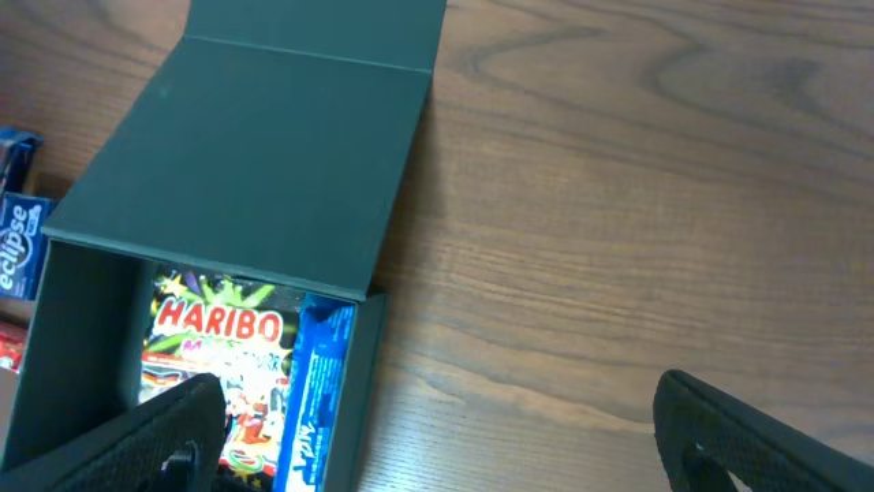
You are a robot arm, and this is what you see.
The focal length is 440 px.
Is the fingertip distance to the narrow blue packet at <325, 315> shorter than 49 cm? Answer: Yep.
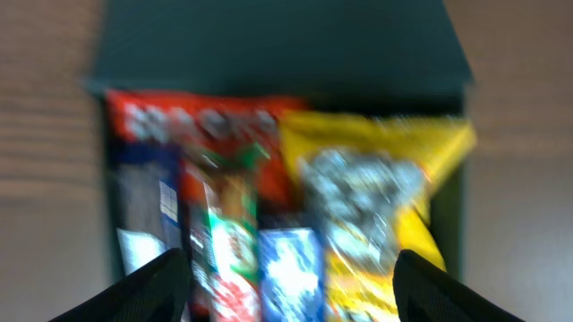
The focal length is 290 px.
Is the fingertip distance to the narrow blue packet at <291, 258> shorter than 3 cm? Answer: Nope.
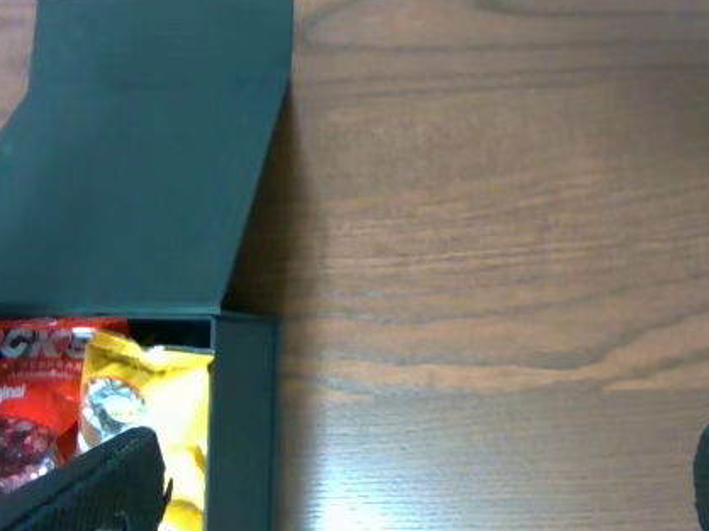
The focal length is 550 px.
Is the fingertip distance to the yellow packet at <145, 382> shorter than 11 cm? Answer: Nope.
